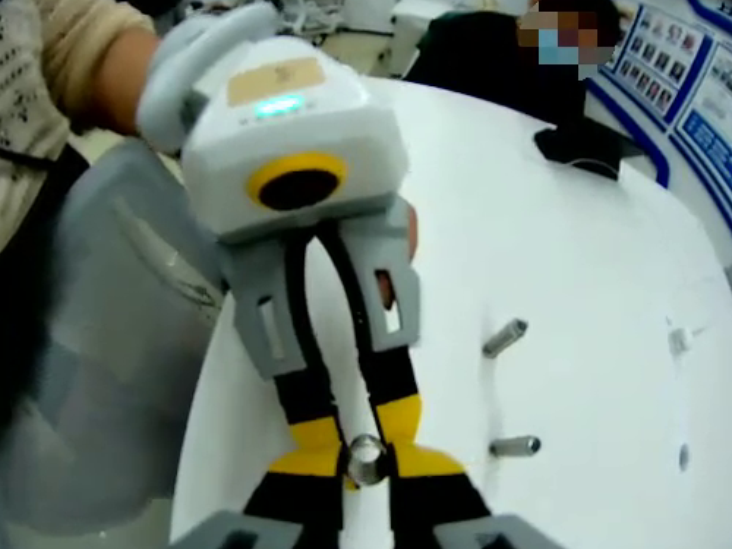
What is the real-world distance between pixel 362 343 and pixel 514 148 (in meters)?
0.485

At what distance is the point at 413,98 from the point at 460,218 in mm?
320

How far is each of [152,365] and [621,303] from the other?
53.7cm

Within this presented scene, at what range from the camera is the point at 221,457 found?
7.31 inches

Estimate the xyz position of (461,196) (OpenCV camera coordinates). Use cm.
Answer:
(11.8, -9.8, 36.2)

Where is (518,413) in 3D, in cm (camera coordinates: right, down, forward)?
(13.3, 11.8, 22.4)

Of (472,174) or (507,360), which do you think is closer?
(507,360)

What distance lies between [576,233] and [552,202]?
0.059 meters

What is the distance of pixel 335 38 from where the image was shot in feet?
10.093

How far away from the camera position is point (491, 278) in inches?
11.73

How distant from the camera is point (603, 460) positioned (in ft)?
0.640

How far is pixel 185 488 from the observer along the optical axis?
16.5cm

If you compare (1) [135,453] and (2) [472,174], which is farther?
(2) [472,174]

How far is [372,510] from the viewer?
0.578ft

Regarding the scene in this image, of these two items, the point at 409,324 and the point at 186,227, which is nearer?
the point at 409,324

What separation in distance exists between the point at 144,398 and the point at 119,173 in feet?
0.618

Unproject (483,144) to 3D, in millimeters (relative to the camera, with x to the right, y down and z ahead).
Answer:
(190, -216, 446)

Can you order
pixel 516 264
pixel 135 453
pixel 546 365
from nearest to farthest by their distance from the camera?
pixel 135 453
pixel 546 365
pixel 516 264

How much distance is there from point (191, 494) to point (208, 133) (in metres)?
0.245

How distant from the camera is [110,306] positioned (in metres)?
0.178

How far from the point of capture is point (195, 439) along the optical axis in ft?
0.623

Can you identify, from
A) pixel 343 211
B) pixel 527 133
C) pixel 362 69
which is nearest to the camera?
pixel 343 211

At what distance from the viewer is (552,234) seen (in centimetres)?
34.7
